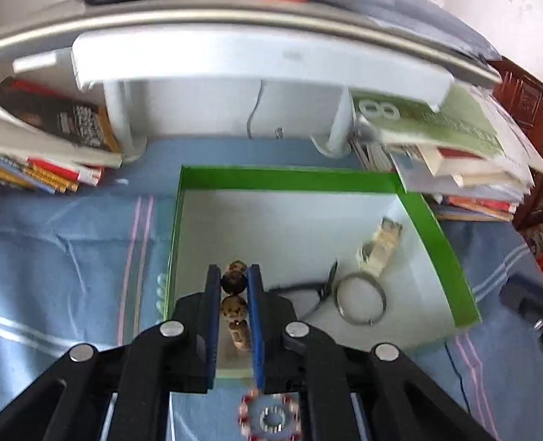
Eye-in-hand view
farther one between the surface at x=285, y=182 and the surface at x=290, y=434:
The surface at x=285, y=182.
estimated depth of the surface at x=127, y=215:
313 mm.
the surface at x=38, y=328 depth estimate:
203 mm.
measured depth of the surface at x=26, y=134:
235 mm.
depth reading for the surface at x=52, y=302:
226 mm.
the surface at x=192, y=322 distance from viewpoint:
84 mm.
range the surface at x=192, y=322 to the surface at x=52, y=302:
245 mm.
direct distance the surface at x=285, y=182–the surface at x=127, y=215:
187 mm.
